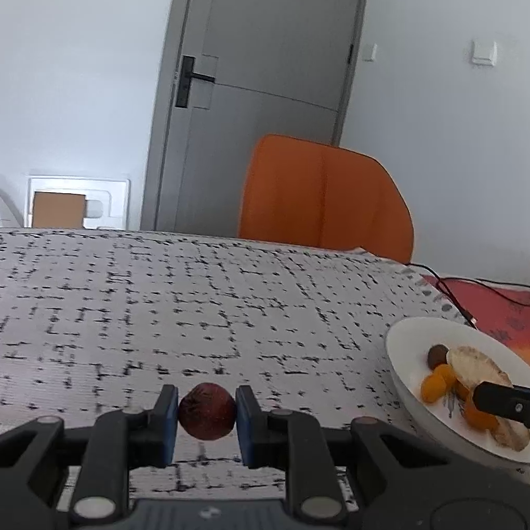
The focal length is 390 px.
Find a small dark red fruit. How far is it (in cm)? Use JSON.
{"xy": [208, 407], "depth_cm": 13.1}
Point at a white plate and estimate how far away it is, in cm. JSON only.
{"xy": [410, 339], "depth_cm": 33.7}
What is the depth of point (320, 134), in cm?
166.2
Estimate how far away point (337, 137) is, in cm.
167.6
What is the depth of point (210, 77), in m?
1.45
